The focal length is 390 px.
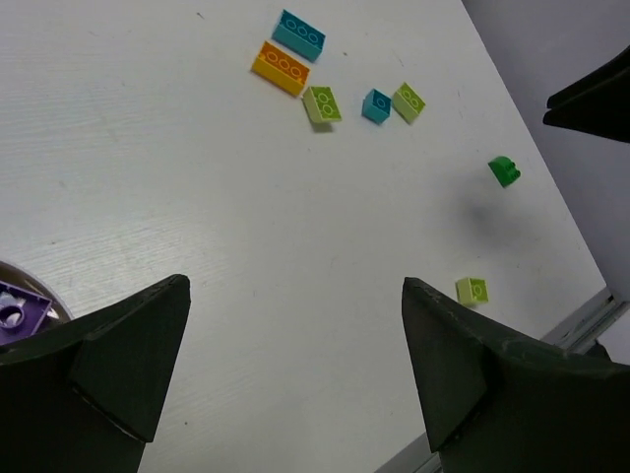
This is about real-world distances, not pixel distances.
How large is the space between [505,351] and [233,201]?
0.34m

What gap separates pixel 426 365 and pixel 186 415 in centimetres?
25.9

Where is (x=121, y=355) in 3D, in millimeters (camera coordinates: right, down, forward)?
(-47, 29, 98)

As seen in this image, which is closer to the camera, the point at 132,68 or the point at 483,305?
the point at 132,68

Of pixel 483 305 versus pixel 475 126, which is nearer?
pixel 483 305

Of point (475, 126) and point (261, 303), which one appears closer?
point (261, 303)

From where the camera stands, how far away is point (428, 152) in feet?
1.86

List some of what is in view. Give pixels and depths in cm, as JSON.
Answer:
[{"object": "purple brick", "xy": [15, 310], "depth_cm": 21.4}]

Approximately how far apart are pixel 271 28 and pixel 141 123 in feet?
0.76

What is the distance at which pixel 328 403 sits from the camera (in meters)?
0.37

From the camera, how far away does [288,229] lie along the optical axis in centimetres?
41.2

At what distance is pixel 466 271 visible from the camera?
0.53 metres

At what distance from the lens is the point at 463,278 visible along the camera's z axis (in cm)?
51.8

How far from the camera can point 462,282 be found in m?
0.50

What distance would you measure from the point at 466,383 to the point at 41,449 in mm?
88

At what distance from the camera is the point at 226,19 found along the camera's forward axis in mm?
463

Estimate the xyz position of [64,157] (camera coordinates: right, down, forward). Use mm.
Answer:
(-209, -71, 328)

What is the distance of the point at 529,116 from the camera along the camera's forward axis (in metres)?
0.78
